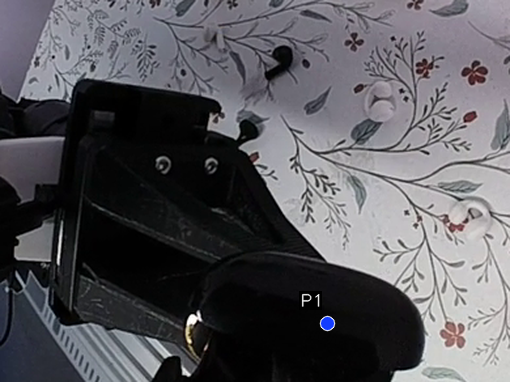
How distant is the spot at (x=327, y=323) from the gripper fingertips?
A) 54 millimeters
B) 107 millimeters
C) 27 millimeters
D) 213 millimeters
C)
